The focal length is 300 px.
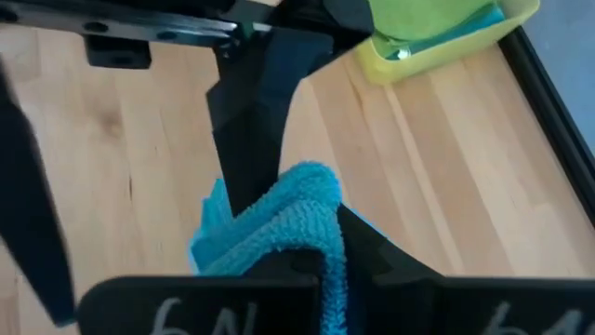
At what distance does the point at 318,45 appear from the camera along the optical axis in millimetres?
109

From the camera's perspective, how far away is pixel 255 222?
3.92 inches

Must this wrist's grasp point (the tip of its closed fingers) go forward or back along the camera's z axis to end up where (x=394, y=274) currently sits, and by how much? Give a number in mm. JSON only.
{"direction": "back", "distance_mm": 49}

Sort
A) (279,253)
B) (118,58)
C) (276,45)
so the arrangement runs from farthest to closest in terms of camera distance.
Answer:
1. (118,58)
2. (276,45)
3. (279,253)

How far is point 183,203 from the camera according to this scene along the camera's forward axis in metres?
0.344

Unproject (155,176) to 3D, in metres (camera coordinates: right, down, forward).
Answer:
(-0.165, 0.011, 0.353)

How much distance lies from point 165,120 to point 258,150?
0.308m

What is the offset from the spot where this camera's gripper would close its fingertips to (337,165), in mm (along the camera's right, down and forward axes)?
(36, -20, 240)

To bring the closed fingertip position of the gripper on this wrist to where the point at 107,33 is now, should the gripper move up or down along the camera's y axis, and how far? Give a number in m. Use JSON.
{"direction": "up", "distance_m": 0.061}

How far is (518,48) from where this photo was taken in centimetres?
36.0

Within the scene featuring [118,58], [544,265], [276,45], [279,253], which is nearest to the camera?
[279,253]

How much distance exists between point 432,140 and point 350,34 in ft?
0.888

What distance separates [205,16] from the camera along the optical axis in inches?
4.09

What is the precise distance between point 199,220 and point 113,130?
15.8 centimetres

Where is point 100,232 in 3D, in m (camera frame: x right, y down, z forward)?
(-0.222, 0.074, 0.340)

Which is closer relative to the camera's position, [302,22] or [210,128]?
[302,22]

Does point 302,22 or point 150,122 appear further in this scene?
point 150,122

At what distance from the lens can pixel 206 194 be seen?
0.346m

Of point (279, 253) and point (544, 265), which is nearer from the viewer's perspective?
point (279, 253)

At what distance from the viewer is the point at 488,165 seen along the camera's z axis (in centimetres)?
34.3

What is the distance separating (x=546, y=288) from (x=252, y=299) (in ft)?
0.111

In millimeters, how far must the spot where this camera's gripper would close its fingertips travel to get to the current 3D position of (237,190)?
35

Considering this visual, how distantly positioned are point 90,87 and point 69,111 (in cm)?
4.0

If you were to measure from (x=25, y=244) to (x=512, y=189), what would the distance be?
0.405m

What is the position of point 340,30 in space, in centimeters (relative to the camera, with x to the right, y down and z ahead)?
(1.7, -5.2, 11.4)

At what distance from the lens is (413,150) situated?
1.149 feet

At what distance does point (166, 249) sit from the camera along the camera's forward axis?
1.092 feet
